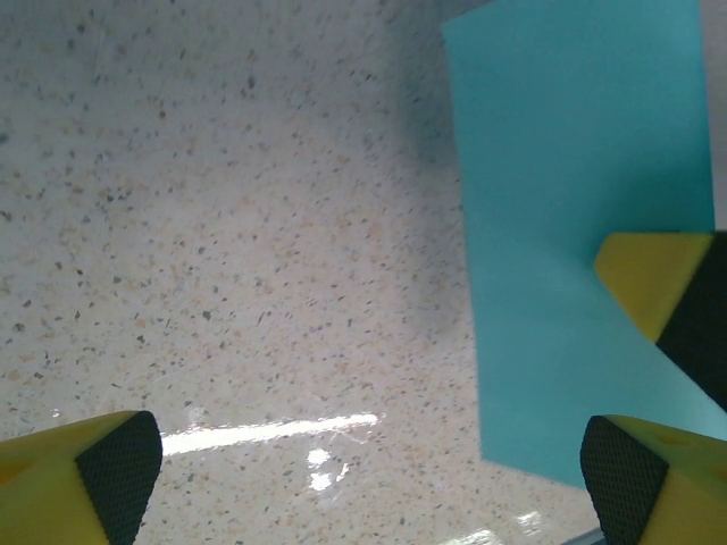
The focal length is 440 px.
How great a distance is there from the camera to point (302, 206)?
0.213 meters

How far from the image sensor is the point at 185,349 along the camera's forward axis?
192 millimetres

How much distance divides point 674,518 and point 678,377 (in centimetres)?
10.1

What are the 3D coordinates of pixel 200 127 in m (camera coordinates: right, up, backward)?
(-0.069, 0.061, -0.187)

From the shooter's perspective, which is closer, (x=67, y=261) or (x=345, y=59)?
(x=67, y=261)

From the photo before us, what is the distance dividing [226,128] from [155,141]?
0.030 metres

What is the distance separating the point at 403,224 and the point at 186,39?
0.134 metres

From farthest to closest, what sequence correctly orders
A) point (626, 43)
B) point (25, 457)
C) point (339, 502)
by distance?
point (339, 502), point (626, 43), point (25, 457)

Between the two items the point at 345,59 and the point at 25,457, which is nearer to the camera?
the point at 25,457

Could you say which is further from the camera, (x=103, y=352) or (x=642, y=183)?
(x=103, y=352)

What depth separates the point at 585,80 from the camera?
154 mm

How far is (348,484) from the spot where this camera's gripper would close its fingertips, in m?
0.172

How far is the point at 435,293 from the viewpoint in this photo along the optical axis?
0.857 ft

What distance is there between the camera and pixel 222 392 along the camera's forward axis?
202 mm

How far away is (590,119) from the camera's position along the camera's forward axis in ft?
0.506

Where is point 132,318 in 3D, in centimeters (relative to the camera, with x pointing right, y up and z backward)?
(-9.5, -1.9, -18.0)

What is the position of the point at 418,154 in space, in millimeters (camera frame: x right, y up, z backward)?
(31, 65, -246)

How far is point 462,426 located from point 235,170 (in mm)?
208

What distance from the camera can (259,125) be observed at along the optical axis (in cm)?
19.9

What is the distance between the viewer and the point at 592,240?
15.9cm

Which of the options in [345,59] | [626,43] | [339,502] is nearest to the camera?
[626,43]

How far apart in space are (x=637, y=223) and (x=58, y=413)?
8.89 inches

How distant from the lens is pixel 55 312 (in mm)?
167

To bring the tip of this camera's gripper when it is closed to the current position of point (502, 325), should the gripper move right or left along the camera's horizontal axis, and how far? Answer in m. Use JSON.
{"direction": "right", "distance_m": 0.055}

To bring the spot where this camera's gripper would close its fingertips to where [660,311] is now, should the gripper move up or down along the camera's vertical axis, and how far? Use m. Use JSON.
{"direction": "up", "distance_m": 0.023}

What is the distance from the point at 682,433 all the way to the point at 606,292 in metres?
0.088

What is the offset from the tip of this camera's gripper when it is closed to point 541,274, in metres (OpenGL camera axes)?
(0.067, 0.033, -0.076)
